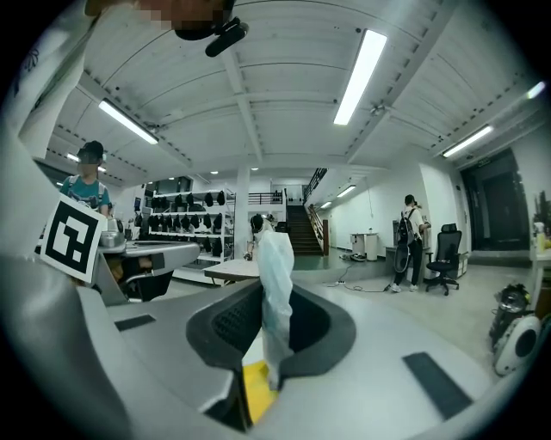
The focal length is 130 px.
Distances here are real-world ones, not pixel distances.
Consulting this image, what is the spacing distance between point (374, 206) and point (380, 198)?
332mm

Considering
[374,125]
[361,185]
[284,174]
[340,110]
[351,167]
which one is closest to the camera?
[340,110]

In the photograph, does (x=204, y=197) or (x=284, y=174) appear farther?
(x=284, y=174)

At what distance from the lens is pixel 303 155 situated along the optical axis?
8.870 ft

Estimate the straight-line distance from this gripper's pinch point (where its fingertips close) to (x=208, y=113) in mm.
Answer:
2391

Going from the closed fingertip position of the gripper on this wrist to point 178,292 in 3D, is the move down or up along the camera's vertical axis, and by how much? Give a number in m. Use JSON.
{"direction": "down", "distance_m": 1.167}

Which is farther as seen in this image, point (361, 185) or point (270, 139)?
point (361, 185)

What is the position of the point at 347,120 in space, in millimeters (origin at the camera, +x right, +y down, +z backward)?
(892, -1201, -1277)

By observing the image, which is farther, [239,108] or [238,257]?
[238,257]

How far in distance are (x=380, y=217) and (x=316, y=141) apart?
259.9cm

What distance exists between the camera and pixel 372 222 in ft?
10.756

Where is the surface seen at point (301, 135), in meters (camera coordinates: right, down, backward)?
(0.477, -1.497, -2.128)

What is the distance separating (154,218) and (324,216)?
611.1 centimetres

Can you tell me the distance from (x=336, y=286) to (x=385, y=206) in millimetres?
2358

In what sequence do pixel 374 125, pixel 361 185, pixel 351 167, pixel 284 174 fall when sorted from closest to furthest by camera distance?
pixel 374 125, pixel 351 167, pixel 361 185, pixel 284 174

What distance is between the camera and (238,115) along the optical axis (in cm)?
166.3

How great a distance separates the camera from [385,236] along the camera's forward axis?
2.743m

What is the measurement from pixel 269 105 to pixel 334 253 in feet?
14.710

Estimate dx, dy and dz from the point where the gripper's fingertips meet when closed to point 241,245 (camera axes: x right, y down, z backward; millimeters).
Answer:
(-677, 519, -2409)

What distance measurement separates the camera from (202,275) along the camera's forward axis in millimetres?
2149

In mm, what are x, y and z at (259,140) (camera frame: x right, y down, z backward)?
(-313, -1485, -2298)

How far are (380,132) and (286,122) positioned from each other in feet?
5.676

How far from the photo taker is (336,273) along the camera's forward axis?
247.7 cm

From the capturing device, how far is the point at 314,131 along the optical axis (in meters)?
2.013

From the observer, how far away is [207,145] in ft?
7.586

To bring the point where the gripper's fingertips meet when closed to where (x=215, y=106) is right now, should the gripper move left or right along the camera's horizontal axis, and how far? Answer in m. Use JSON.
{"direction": "left", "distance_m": 0.857}

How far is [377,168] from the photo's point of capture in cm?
255.7
